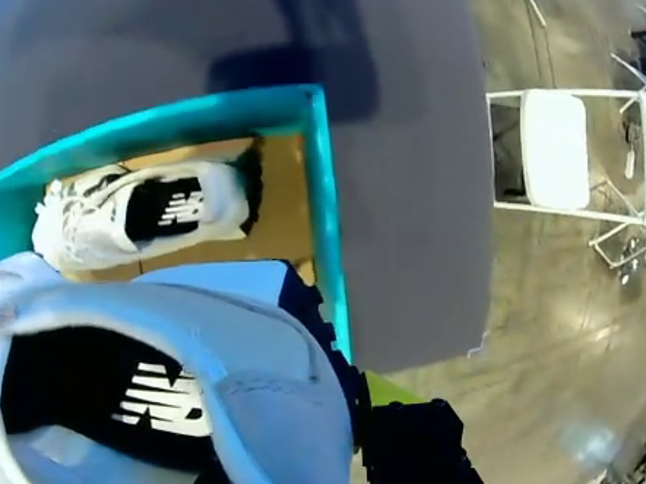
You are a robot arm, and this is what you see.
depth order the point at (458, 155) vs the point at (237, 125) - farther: point at (458, 155)
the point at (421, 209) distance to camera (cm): 35.6
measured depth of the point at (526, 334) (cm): 138.1
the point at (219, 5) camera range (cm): 27.5
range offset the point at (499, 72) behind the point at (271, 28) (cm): 79.1
